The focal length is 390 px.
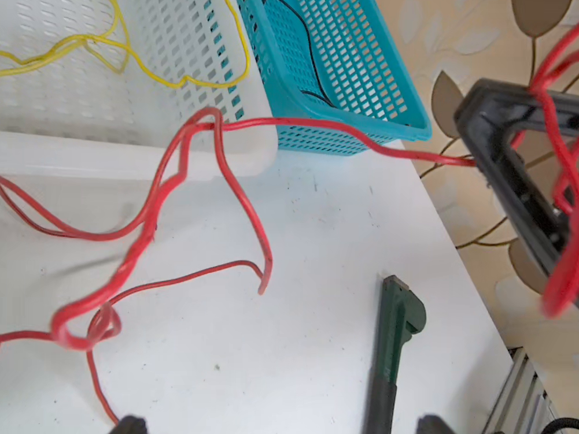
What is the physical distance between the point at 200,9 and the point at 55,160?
0.194 m

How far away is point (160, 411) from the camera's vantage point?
0.246 m

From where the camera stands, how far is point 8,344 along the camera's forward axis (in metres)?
0.208

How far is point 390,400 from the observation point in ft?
1.209

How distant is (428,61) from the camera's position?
27.19 inches

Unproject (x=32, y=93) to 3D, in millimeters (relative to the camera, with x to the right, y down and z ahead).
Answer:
(-179, -80, 267)

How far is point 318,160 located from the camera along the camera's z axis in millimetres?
480

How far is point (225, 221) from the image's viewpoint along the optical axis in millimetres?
342

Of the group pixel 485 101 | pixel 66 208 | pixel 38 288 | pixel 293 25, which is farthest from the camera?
pixel 293 25

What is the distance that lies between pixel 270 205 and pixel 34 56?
22.3 centimetres

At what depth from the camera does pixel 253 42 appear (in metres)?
0.340

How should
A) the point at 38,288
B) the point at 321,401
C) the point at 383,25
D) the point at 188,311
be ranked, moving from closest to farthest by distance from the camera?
the point at 38,288 → the point at 188,311 → the point at 321,401 → the point at 383,25

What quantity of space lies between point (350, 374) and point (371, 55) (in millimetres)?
378

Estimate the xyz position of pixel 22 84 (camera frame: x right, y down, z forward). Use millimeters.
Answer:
(-184, -86, 265)

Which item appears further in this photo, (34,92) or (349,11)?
(349,11)

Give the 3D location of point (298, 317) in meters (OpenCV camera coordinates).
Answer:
(0.009, 0.087, 0.356)

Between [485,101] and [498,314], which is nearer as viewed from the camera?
[485,101]

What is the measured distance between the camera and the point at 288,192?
0.418m

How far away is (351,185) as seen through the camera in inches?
20.01

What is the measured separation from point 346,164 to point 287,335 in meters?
0.257

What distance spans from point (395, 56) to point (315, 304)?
1.051ft

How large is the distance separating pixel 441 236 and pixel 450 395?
238 mm

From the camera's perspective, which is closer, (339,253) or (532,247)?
(532,247)
